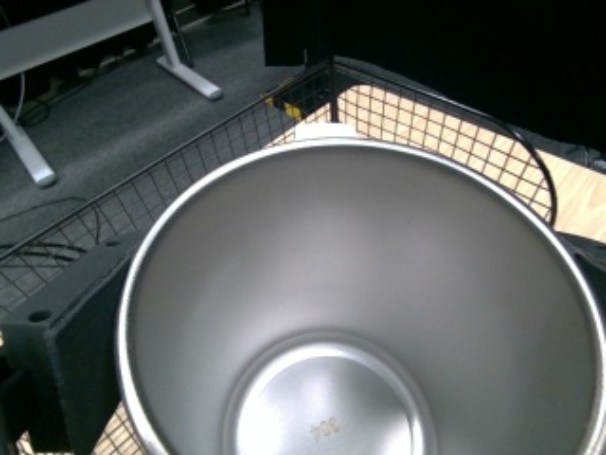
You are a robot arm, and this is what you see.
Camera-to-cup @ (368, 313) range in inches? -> 4.2
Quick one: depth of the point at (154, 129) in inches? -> 67.2
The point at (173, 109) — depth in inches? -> 70.8
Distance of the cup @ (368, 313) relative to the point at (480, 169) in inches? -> 16.9
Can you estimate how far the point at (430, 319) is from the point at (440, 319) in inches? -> 0.1
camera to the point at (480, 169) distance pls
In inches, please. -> 18.9
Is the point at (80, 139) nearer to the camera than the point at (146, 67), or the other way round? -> point at (80, 139)
